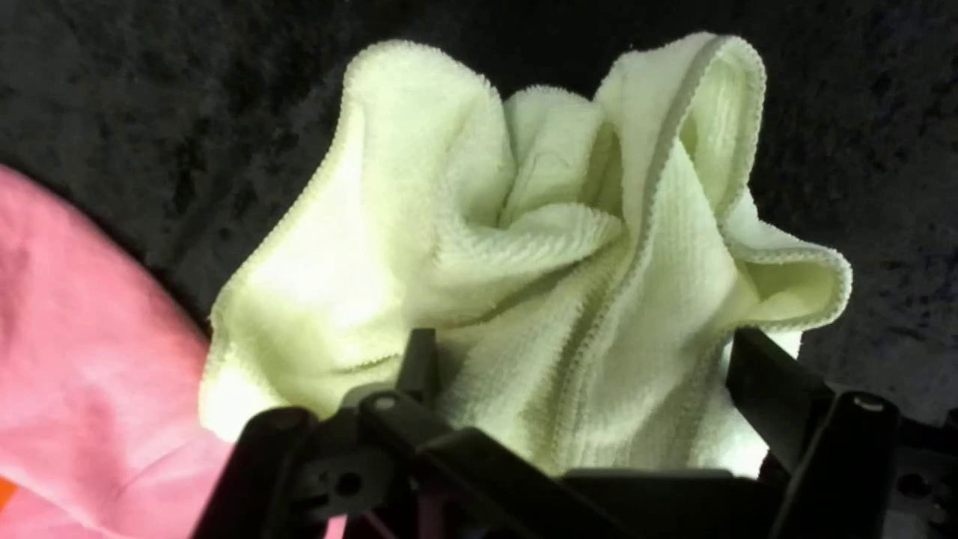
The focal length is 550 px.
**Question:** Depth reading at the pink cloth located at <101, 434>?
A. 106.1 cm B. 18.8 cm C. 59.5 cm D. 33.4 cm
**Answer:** B

